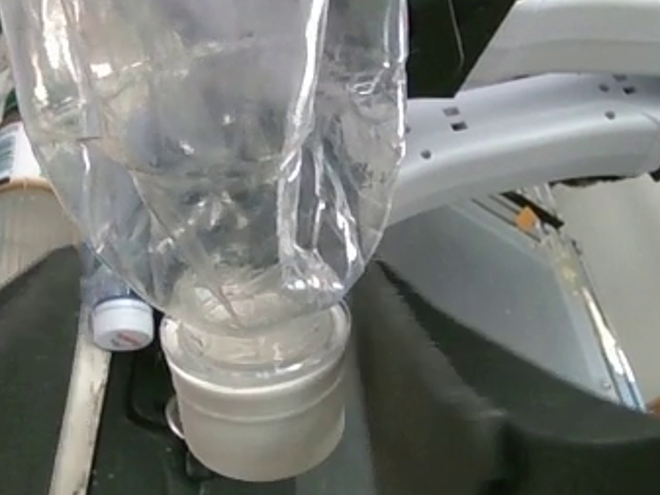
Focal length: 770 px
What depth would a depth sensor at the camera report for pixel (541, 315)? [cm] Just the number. 82.9
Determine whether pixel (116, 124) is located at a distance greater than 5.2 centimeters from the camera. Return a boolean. True
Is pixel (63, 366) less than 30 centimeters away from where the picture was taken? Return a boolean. True
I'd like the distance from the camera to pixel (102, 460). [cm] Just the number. 38.6
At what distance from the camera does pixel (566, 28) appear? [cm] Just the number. 33.7
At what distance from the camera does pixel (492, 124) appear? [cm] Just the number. 41.7
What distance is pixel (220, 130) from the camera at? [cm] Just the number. 9.3
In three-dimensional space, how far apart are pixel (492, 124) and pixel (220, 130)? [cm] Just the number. 34.3
